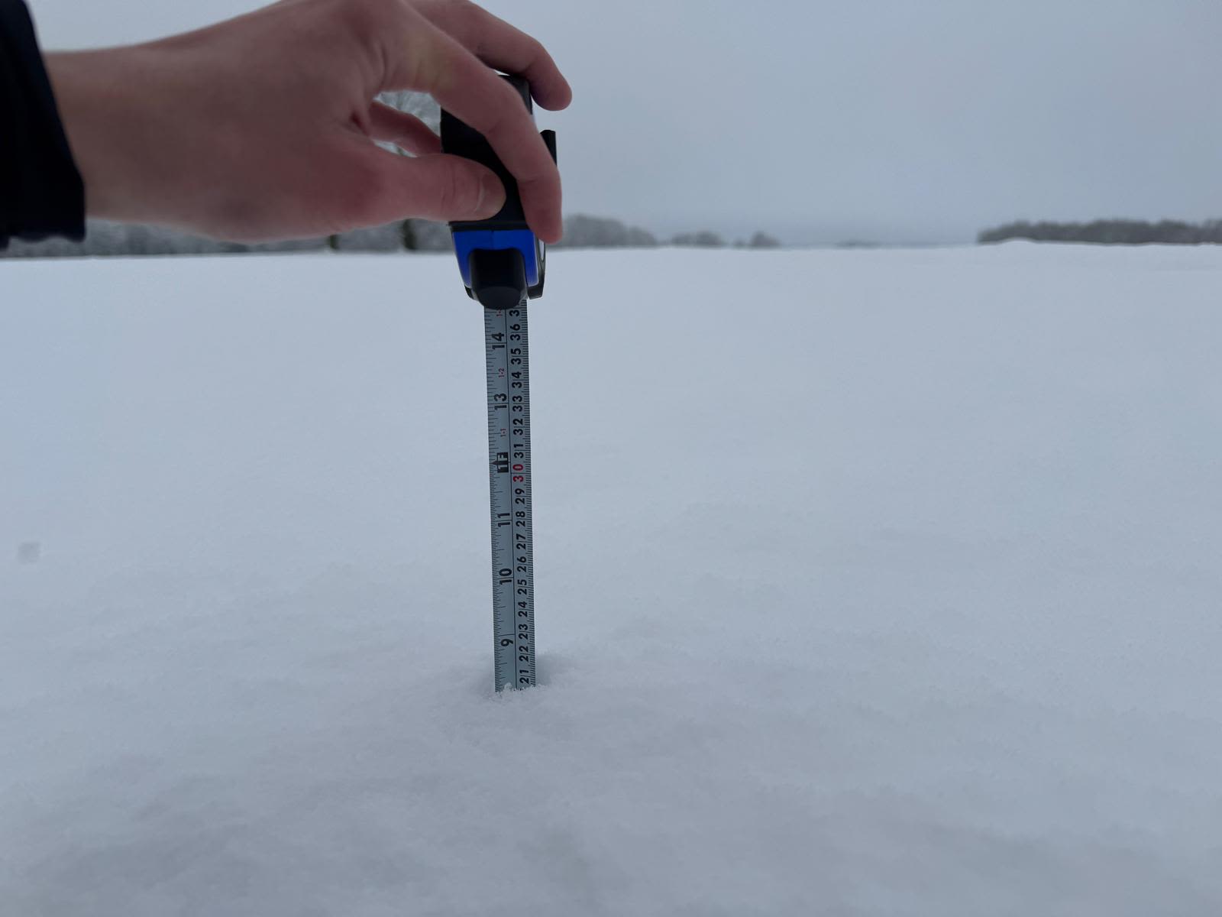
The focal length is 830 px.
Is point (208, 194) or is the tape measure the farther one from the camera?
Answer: the tape measure
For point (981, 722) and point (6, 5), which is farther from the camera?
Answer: point (981, 722)
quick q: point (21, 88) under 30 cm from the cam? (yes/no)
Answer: yes
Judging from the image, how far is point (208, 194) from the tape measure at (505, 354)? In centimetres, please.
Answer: 12.4 cm
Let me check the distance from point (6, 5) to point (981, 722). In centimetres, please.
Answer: 39.8 cm
